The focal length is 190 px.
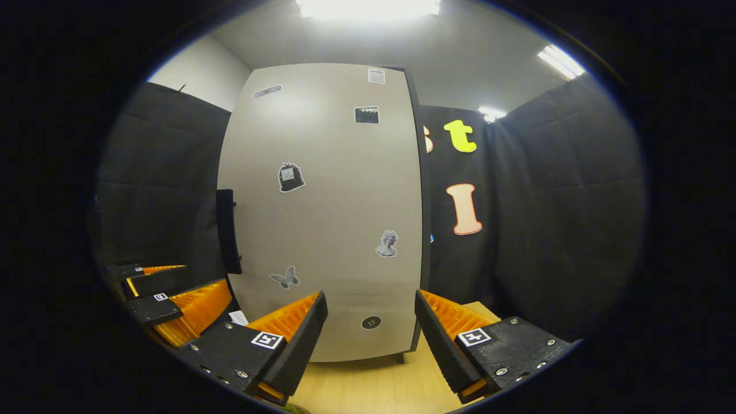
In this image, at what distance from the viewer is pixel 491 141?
0.893 m

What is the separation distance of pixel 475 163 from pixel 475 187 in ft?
0.576

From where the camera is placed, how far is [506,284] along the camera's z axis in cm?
66.5

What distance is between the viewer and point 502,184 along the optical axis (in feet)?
2.627

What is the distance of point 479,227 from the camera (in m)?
0.812

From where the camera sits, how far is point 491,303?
722 mm

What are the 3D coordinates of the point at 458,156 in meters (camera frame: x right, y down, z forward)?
(0.511, -0.356, 0.915)

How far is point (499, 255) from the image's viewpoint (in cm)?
75.0

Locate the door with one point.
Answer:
(328, 213)

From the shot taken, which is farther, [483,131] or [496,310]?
[483,131]

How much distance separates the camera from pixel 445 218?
2.775 feet

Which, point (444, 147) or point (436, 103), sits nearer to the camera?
point (444, 147)

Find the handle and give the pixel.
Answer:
[227,231]

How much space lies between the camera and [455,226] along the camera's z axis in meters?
0.831

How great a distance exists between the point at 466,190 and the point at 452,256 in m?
0.390

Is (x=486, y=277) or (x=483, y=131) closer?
(x=486, y=277)

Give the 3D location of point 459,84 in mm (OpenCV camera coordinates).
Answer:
(834, -1324, 1147)

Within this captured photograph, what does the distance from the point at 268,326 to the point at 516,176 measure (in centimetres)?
108.7

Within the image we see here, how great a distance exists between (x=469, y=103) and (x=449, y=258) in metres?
1.345
